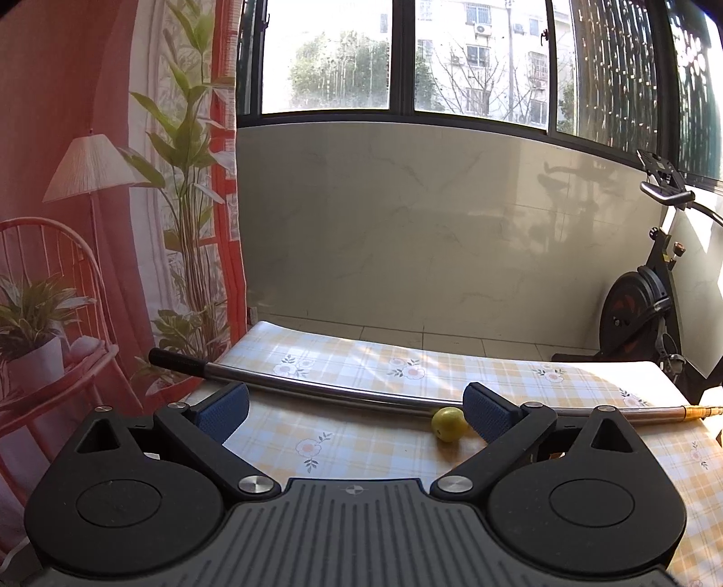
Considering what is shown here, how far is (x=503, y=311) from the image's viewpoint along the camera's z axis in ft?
5.12

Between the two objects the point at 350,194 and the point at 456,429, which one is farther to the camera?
the point at 350,194

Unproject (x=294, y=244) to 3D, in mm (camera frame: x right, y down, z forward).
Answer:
(-307, -299, 1647)

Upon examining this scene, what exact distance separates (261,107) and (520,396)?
1800mm

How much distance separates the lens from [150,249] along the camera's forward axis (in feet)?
2.30

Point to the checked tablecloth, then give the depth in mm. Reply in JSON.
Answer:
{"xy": [353, 434], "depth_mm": 412}

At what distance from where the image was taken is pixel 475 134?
50.73 inches

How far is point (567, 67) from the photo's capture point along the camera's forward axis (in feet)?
3.70

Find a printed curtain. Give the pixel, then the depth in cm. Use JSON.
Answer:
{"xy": [113, 226], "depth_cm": 58.5}

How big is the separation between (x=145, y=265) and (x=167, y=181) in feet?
0.71

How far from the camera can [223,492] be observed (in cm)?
6.0

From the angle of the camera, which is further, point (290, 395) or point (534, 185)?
point (534, 185)

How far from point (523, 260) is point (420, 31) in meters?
1.26

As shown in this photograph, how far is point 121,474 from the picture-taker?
0.173 ft

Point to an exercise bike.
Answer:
(646,298)

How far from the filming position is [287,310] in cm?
178.9

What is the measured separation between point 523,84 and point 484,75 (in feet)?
0.67

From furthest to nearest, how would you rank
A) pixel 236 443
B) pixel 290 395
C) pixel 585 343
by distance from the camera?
pixel 585 343
pixel 290 395
pixel 236 443

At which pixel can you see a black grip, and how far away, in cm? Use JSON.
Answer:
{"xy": [178, 362], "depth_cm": 49.1}

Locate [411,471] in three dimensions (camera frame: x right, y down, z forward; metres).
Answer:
(0.065, 0.194, 0.356)

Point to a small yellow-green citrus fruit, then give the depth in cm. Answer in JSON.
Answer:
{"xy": [448, 423], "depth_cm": 38.5}

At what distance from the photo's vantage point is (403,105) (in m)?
1.42
